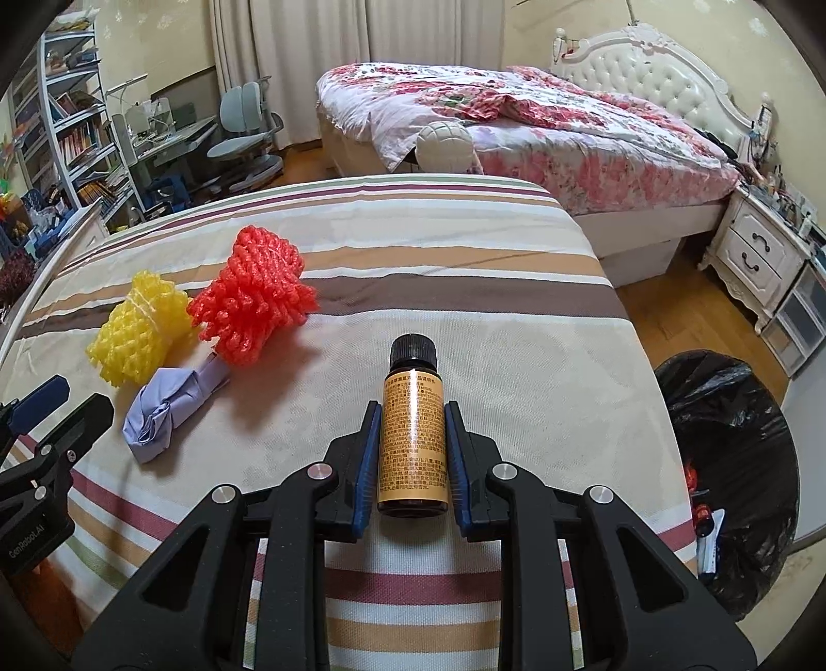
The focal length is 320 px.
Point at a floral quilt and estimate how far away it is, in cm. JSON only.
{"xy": [606, 152], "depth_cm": 53.4}
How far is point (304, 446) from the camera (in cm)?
11.8
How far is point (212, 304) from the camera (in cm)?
10.8
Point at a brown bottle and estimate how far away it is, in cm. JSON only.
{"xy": [411, 452], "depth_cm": 9.4}
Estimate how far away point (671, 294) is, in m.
1.04
